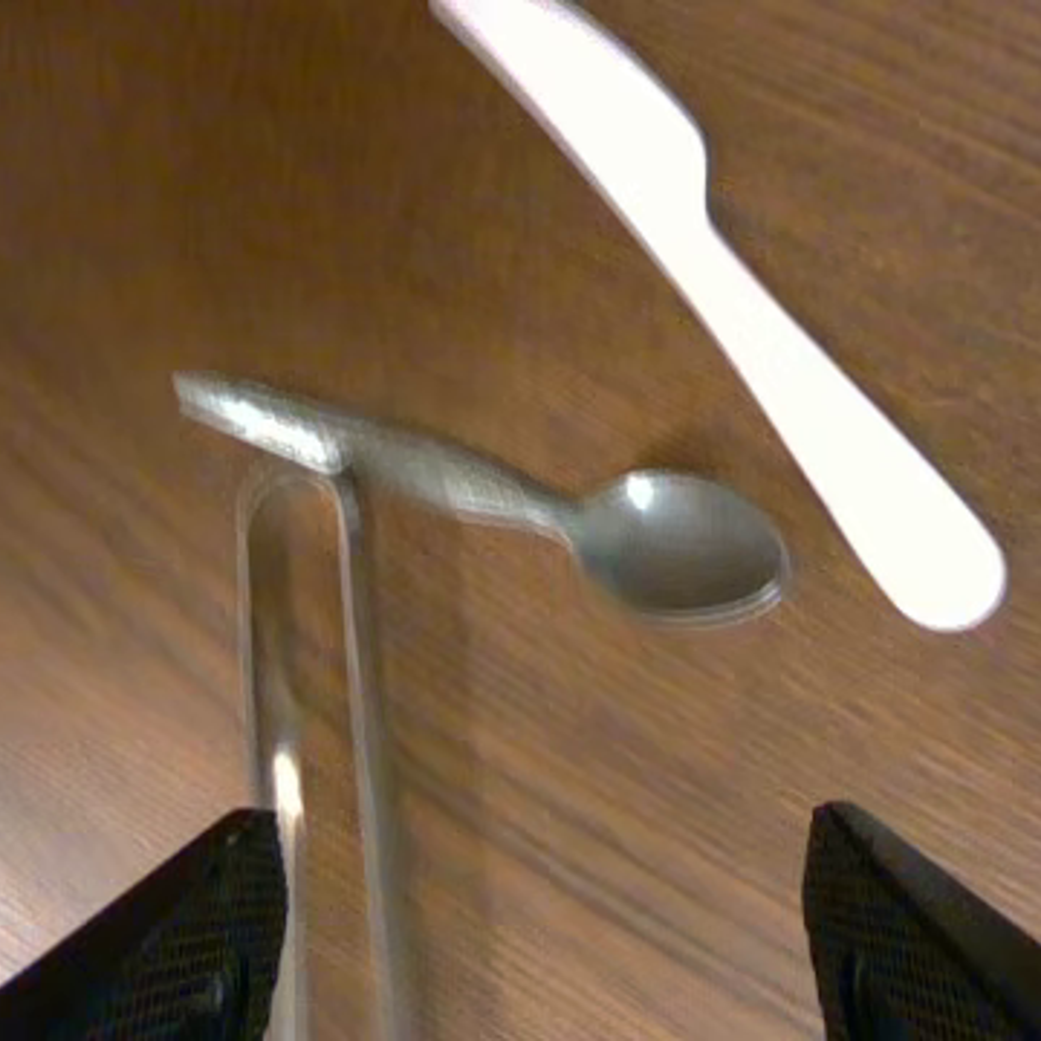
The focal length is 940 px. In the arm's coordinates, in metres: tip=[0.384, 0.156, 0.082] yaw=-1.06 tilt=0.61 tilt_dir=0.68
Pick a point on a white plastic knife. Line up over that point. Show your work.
White plastic knife: pixel (623, 128)
Going straight down, the gripper lands at: (600, 762)
Offset right in the image ≈ 0.005 m
Offset up in the image ≈ 0.132 m
Image right, in the arm's axes = (cos(yaw), sin(yaw)) = (cos(-1.06), sin(-1.06)) = (0.489, -0.872)
Image up, in the arm's axes = (-sin(yaw), cos(yaw)) = (0.872, 0.489)
Move = offset right × image right + offset up × image up = 0.005 × (0.489, -0.872) + 0.132 × (0.872, 0.489) = (0.118, 0.060) m
Target = tip + move = (0.384, 0.156) + (0.118, 0.060) = (0.502, 0.216) m
Length of the move = √(0.118² + 0.060²) = 0.132 m
Lined up before moving (within 0.02 m)? 0.132 ≥ 0.02, so no
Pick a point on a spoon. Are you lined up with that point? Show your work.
Spoon: pixel (669, 536)
Going straight down, the gripper lands at: (600, 762)
Offset right in the image ≈ 0.015 m
Offset up in the image ≈ 0.045 m
Image right, in the arm's axes = (cos(yaw), sin(yaw)) = (cos(-1.06), sin(-1.06)) = (0.489, -0.872)
Image up, in the arm's axes = (-sin(yaw), cos(yaw)) = (0.872, 0.489)
Move = offset right × image right + offset up × image up = 0.015 × (0.489, -0.872) + 0.045 × (0.872, 0.489) = (0.047, 0.009) m
Target = tip + move = (0.384, 0.156) + (0.047, 0.009) = (0.431, 0.165) m
Length of the move = √(0.047² + 0.009²) = 0.048 m
Lined up (within 0.02 m)? 0.048 ≥ 0.02, so no
